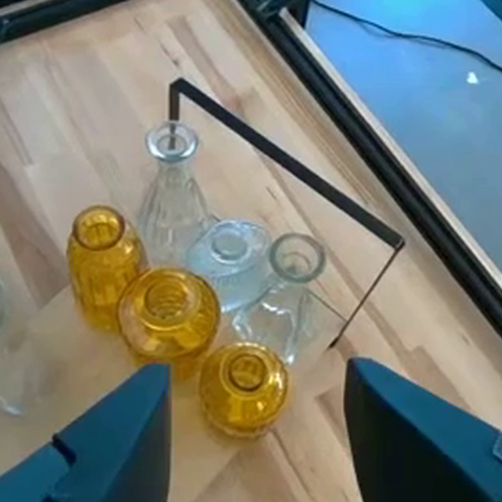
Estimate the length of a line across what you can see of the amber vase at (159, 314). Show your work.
Physical size ≈ 6.9 cm
Endpoints: (123, 296), (212, 341)
Size in the image = sqrt((212 - 123)^2 + (341 - 296)^2) = 100 px
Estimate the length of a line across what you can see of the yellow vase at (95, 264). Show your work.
Physical size ≈ 5.1 cm
Endpoints: (67, 252), (133, 280)
Size in the image = sqrt((133 - 67)^2 + (280 - 252)^2) = 72 px
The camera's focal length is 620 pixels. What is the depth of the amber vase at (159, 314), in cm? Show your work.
Depth = focal length * physical size / size in the image = 620 * 6.9 / 100 = 42.8 cm
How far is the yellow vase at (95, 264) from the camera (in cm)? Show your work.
Depth = focal length * physical size / size in the image = 620 * 5.1 / 72 = 43.9 cm
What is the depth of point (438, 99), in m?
1.82
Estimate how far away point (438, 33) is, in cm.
194.9
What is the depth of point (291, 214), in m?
0.61
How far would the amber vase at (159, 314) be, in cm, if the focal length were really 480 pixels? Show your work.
Depth = focal length * physical size / size in the image = 480 * 6.9 / 100 = 33.1 cm
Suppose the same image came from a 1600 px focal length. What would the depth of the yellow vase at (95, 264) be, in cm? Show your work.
Depth = focal length * physical size / size in the image = 1600 * 5.1 / 72 = 113.3 cm
